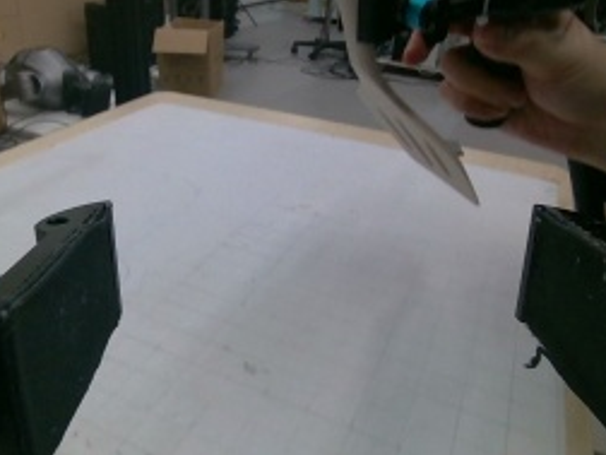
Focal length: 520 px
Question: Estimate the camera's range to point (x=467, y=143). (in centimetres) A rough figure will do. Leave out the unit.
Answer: 247

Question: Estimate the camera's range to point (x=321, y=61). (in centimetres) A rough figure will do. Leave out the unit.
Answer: 371

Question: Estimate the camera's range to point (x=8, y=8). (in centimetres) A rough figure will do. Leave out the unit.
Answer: 265

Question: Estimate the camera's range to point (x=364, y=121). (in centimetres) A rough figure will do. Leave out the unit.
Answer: 265

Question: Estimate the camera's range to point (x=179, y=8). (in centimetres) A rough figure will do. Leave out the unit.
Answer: 357

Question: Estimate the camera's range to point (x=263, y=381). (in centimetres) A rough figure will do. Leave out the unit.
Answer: 29

